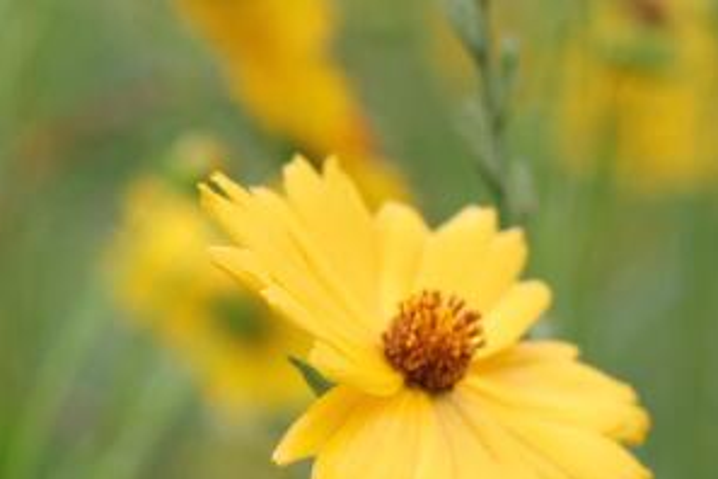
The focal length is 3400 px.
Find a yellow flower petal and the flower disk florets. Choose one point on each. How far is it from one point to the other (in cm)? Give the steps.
Yellow flower petal: pixel (400, 255), depth ≈ 34.9 cm
Flower disk florets: pixel (433, 339), depth ≈ 33.7 cm
Gap across the image ≈ 0.9 cm
Depth gap = 34.9 − 33.7 = 1.2 cm
Total distance = √(gap across the image² + depth gap²) = √(0.9² + 1.2²) = 1.5 cm
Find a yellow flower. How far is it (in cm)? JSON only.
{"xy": [436, 373], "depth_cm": 33.5}
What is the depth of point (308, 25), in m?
0.434
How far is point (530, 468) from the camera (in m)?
0.327
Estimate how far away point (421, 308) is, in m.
0.342
